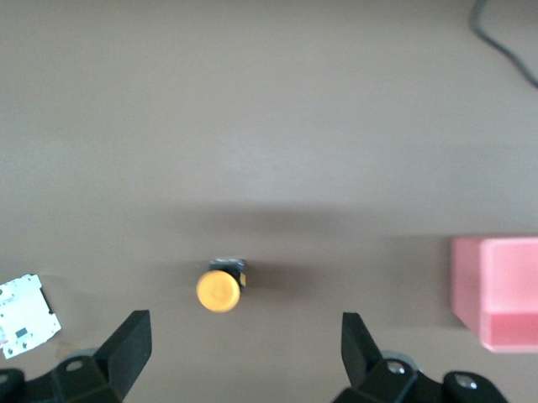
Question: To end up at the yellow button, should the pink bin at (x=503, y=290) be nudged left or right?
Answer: left

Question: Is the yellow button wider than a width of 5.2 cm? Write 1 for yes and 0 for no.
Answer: 0

